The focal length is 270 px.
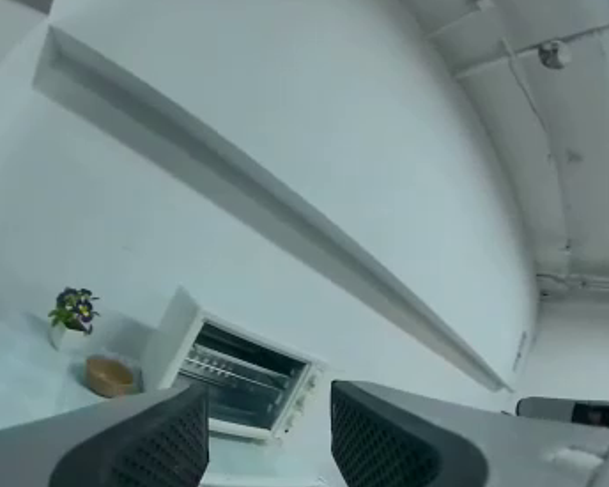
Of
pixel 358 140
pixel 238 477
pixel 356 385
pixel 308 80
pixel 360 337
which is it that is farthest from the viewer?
pixel 360 337

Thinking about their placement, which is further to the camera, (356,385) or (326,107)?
(326,107)

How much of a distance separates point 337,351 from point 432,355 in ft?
3.27

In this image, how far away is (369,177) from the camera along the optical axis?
1.13 meters

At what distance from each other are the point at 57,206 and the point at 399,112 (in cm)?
149.8

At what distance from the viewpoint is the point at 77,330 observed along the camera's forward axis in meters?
0.47

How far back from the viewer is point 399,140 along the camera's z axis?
1258 mm

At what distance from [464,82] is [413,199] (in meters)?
1.27

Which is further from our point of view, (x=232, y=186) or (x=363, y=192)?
(x=363, y=192)

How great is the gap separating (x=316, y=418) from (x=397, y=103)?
1615 millimetres

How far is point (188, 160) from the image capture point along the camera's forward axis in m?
0.85

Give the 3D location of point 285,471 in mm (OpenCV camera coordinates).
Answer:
(-31, 542, 517)

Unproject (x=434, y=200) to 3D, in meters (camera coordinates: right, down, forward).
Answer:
(0.740, -0.240, 1.453)

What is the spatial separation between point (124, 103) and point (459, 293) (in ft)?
6.78

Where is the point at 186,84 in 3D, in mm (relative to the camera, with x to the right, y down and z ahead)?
(-346, -487, 690)

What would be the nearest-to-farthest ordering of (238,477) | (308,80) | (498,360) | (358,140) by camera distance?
(238,477)
(308,80)
(358,140)
(498,360)

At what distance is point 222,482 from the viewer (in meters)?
0.35

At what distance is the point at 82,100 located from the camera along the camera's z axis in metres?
0.63

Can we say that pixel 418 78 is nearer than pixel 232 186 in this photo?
No

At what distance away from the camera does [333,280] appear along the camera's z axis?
1.24m

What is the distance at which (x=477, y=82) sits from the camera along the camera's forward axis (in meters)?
1.68

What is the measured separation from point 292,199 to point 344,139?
33.7 cm

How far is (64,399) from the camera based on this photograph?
325 mm
